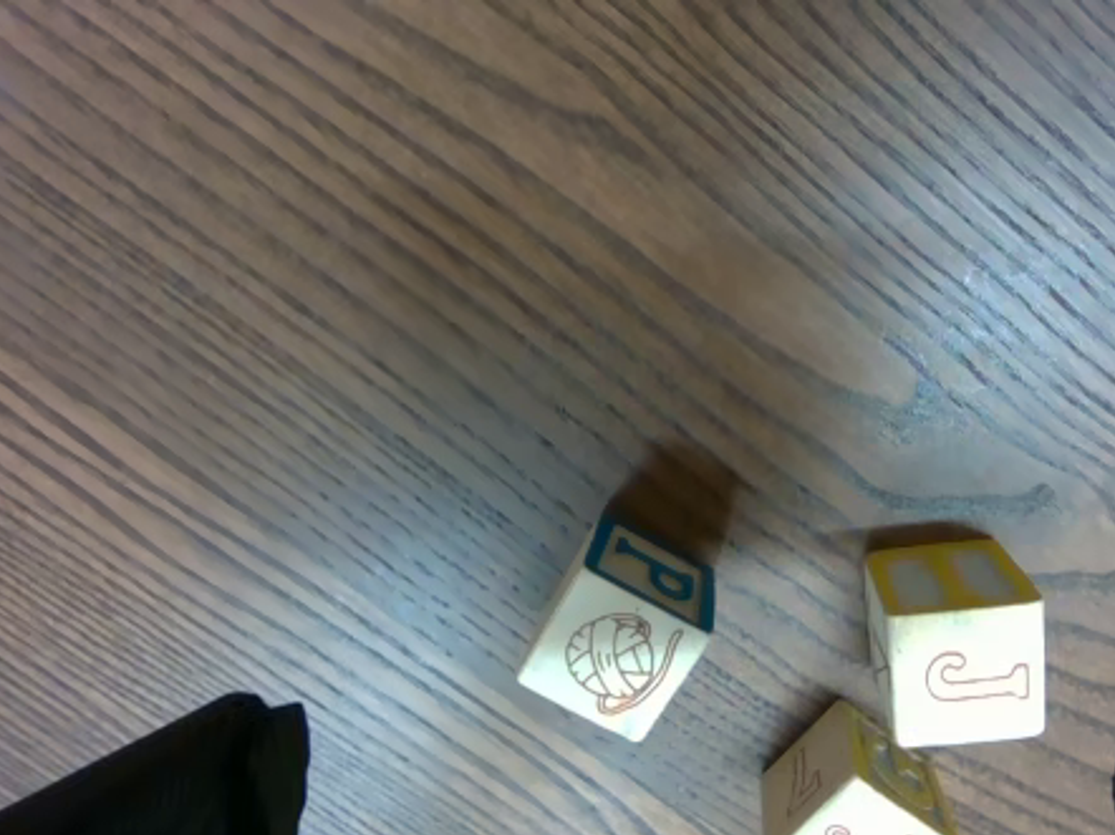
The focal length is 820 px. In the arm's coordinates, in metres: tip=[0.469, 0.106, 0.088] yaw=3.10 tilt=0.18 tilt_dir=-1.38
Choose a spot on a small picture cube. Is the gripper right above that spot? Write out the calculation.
Small picture cube: at (629, 626)
Going straight down, the gripper lands at: (692, 490)
Error right in the image ~ -0.011 m
Error up in the image ~ -0.018 m
Image right, in the arm's axes = (cos(yaw), sin(yaw)) = (cos(3.10), sin(3.10)) = (-0.999, 0.042)
Image up, in the arm's axes = (-sin(yaw), cos(yaw)) = (-0.042, -0.999)
Move = error right * image right + error up * image up = -0.011 * (-0.999, 0.042) + (-0.018) * (-0.042, -0.999) = (0.012, 0.018) m
New position = tip + move = (0.469, 0.106) + (0.012, 0.018) = (0.481, 0.124) m
Length of the move = sqrt(0.012**2 + 0.018**2) = 0.022 m
Lined up (within 0.02 m)? 0.022 >= 0.02, so no
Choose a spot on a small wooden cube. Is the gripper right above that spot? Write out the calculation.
Small wooden cube: at (954, 601)
Going straight down, the gripper lands at: (692, 490)
Error right in the image ~ 0.052 m
Error up in the image ~ -0.012 m
Image right, in the arm's axes = (cos(yaw), sin(yaw)) = (cos(3.10), sin(3.10)) = (-0.999, 0.042)
Image up, in the arm's axes = (-sin(yaw), cos(yaw)) = (-0.042, -0.999)
Move = error right * image right + error up * image up = 0.052 * (-0.999, 0.042) + (-0.012) * (-0.042, -0.999) = (-0.051, 0.014) m
New position = tip + move = (0.469, 0.106) + (-0.051, 0.014) = (0.418, 0.120) m
Length of the move = sqrt((-0.051)**2 + 0.014**2) = 0.053 m
Lined up (within 0.02 m)? 0.053 >= 0.02, so no
